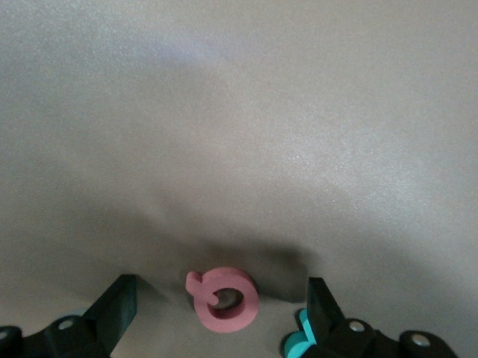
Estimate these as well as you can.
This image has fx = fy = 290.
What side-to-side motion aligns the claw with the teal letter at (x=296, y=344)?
Right by 3.9 centimetres
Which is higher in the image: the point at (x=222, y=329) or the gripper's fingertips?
The gripper's fingertips
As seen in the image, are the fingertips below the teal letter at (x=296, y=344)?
No
